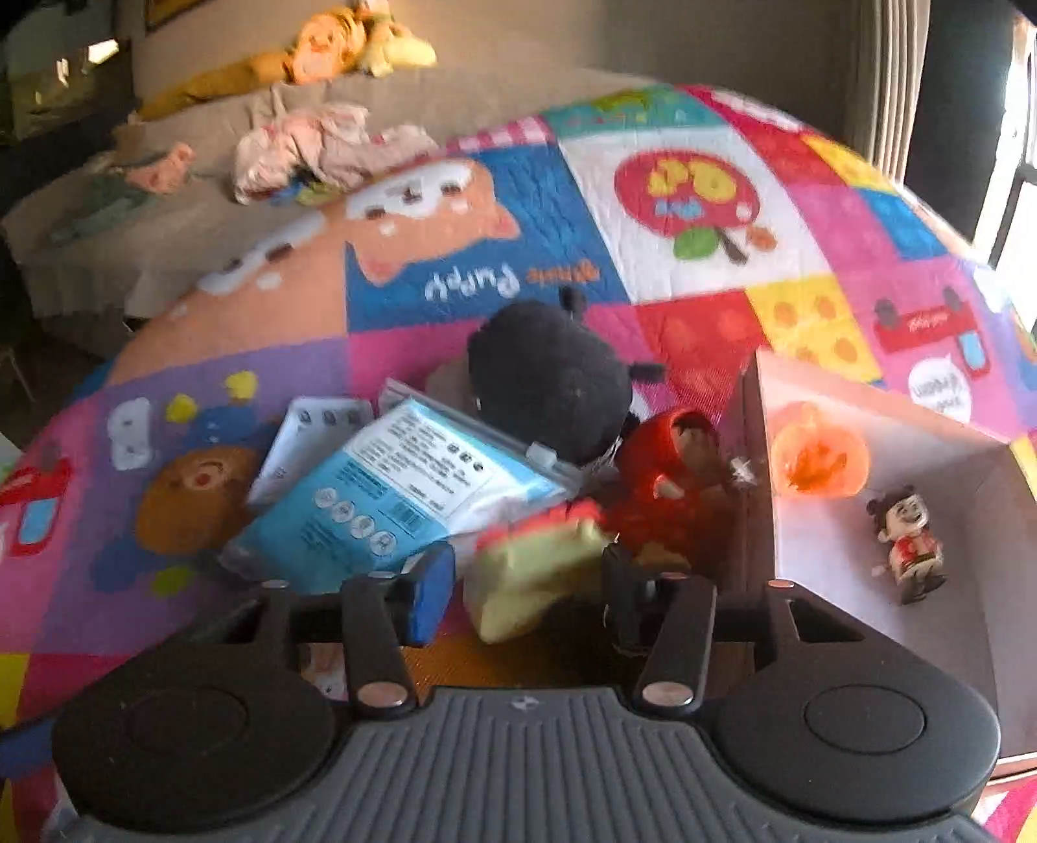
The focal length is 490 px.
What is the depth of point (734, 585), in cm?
14.7
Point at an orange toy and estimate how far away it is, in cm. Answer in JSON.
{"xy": [818, 458], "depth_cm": 22.6}
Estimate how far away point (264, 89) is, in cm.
103.8
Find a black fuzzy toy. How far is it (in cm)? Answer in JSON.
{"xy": [549, 382], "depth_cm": 21.1}
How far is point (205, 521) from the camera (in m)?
0.204
